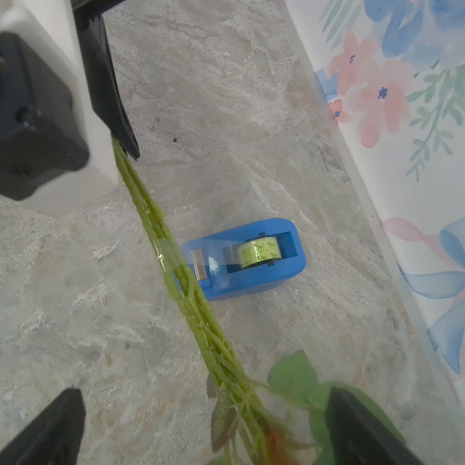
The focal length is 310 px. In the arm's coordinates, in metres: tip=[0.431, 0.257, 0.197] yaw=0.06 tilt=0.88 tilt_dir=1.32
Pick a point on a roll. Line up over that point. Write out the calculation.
Roll: pixel (258, 251)
Where the gripper would land: (135, 375)
Gap right in the picture ≈ 0.087 m
Gap up in the picture ≈ 0.093 m
Picture right, in the arm's axes = (cos(yaw), sin(yaw)) = (cos(0.06), sin(0.06)) = (0.998, 0.060)
Picture up, in the arm's axes = (-sin(yaw), cos(yaw)) = (-0.060, 0.998)
Move = gap right × picture right + gap up × picture up = 0.087 × (0.998, 0.060) + 0.093 × (-0.060, 0.998) = (0.081, 0.098) m
Goal = tip + move = (0.431, 0.257) + (0.081, 0.098) = (0.512, 0.355) m
Length of the move = √(0.081² + 0.098²) = 0.127 m
Lined up before moving (within 0.02 m)? 0.127 ≥ 0.02, so no
